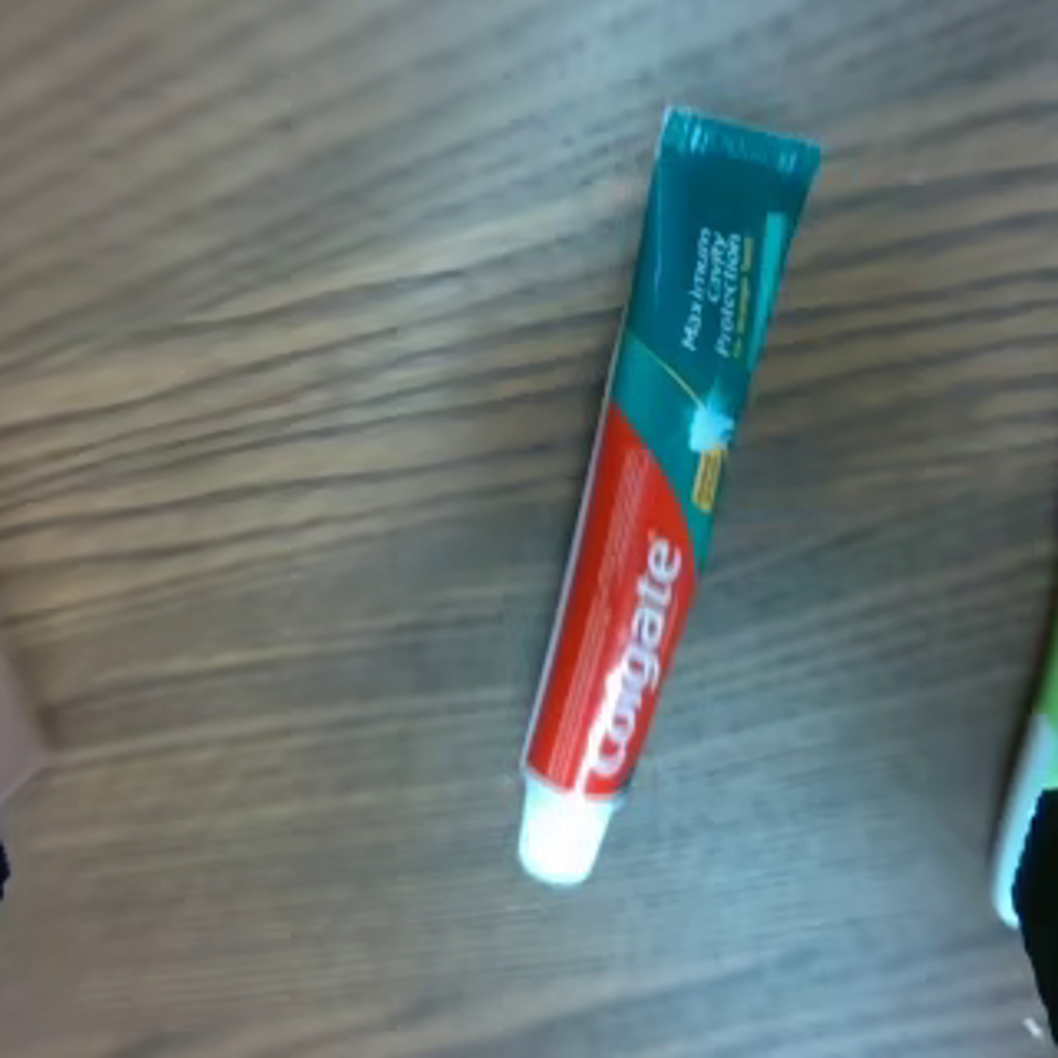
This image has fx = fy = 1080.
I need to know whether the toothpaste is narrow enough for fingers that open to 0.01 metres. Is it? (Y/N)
N

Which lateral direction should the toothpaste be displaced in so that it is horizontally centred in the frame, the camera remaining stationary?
Left

